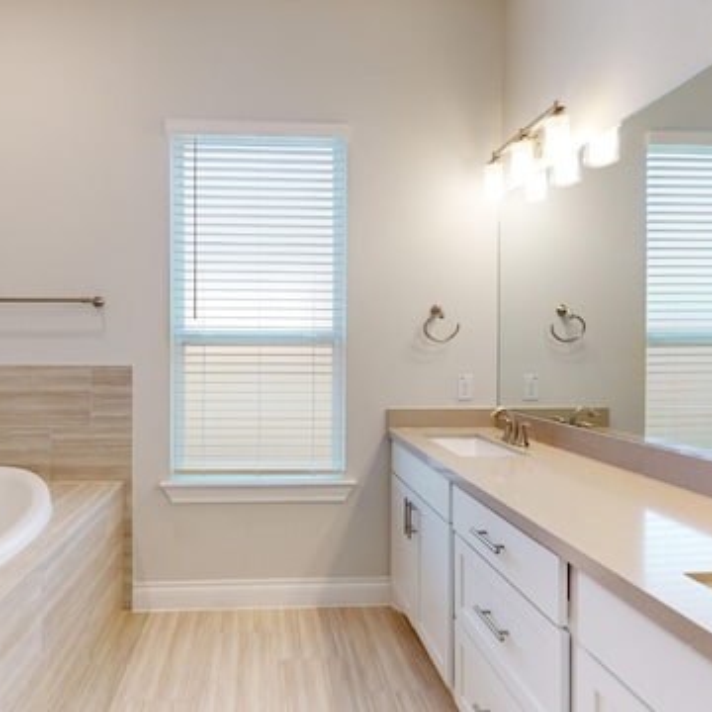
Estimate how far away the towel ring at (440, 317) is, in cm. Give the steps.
Edges: (429, 309), (458, 335)
Real size ~ 18.3 cm
Size in the image = sqrt((458 - 429)**2 + (335 - 309)**2) = 39 px
Focal length ~ 570 px
Distance = focal length * real size / size in the image = 570 * 18.3 / 39 = 267.5 cm
